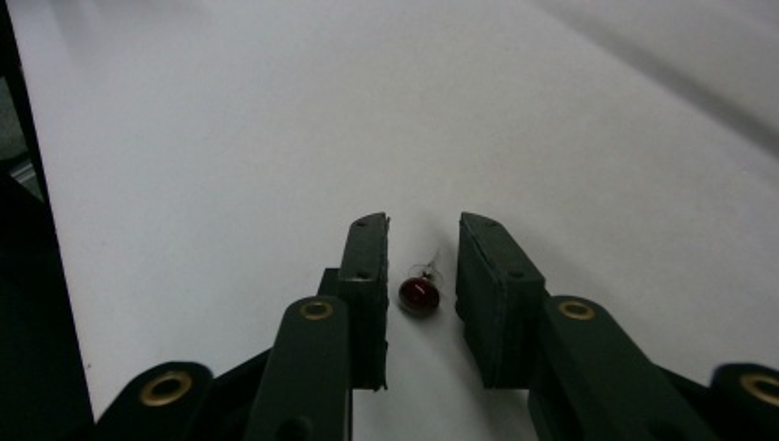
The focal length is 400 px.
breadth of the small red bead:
1.0cm
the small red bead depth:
10.6cm
